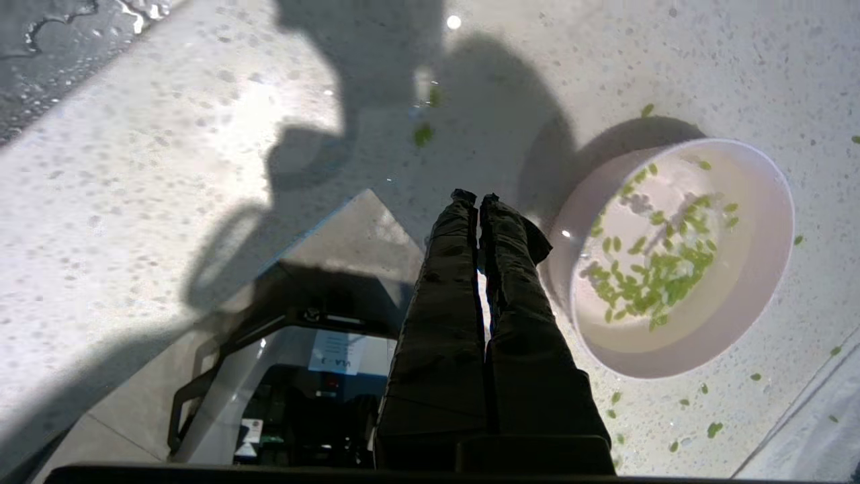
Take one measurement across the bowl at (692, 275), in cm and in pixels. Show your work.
Real span ≈ 12.1 cm
Edges: (620, 156), (733, 343)
Span in pixels = √((733 − 620)² + (343 − 156)²) = 218 px
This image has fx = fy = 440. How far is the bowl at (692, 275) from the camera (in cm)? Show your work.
Depth = focal length × real span / span in pixels = 440 × 12.1 / 218 = 24.4 cm
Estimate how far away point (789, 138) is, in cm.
27.3
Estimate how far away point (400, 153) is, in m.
0.210
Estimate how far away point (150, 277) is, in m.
0.197
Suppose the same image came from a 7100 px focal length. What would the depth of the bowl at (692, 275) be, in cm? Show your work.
Depth = focal length × real span / span in pixels = 7100 × 12.1 / 218 = 394.1 cm
